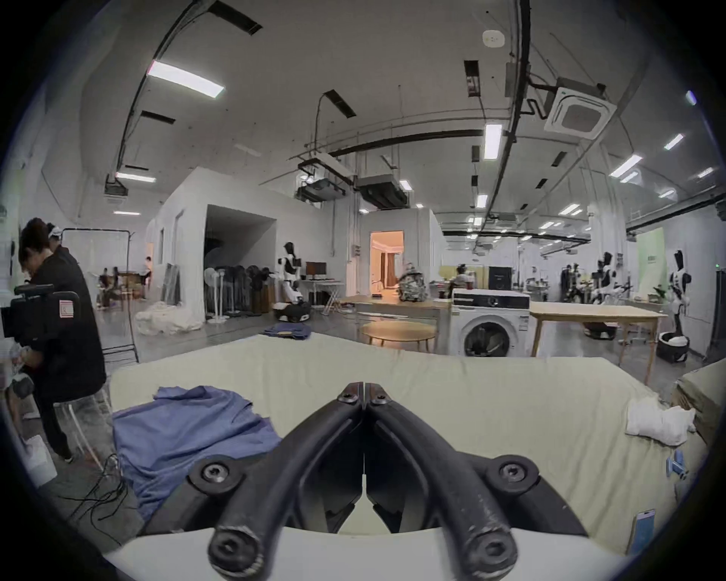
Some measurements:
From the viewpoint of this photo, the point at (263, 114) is 4110 mm away.
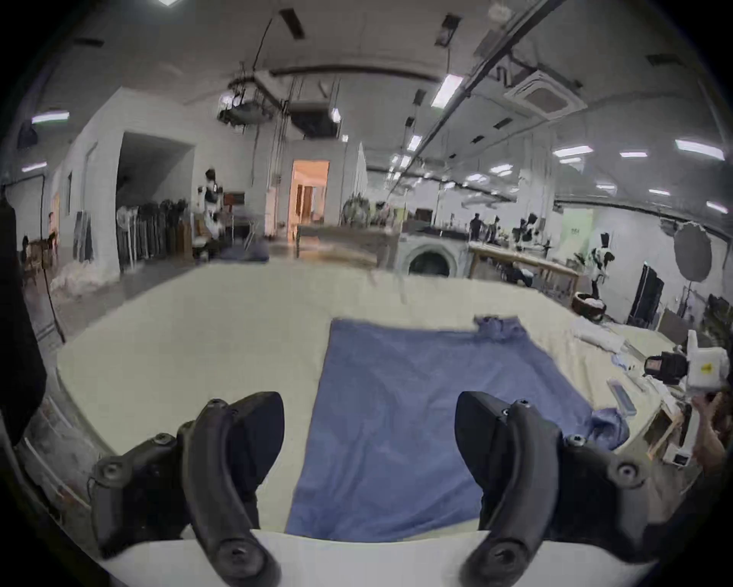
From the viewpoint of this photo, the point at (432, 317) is 685 mm away.
